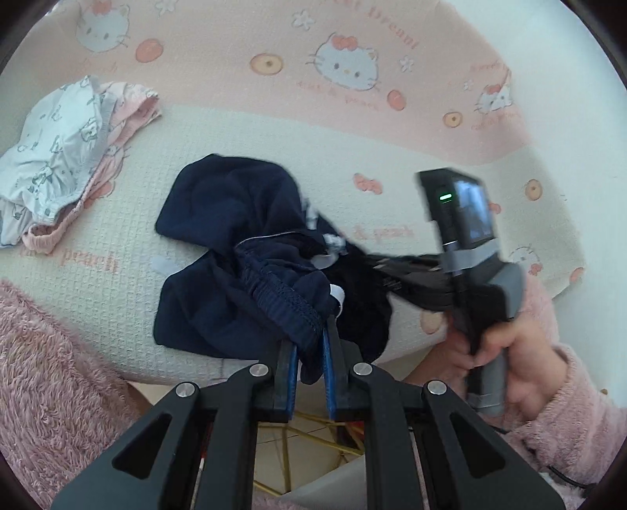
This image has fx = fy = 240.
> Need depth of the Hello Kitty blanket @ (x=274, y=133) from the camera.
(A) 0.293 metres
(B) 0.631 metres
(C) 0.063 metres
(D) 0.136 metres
A
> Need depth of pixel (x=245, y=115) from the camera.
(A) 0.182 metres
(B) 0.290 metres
B
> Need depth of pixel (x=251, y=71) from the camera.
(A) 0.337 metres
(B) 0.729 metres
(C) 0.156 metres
A
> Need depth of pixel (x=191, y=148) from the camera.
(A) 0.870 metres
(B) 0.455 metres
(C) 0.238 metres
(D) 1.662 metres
C
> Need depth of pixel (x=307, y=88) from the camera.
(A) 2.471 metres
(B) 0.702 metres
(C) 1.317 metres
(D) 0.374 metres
D
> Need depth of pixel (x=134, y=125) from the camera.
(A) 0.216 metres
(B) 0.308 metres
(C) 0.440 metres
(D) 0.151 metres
A
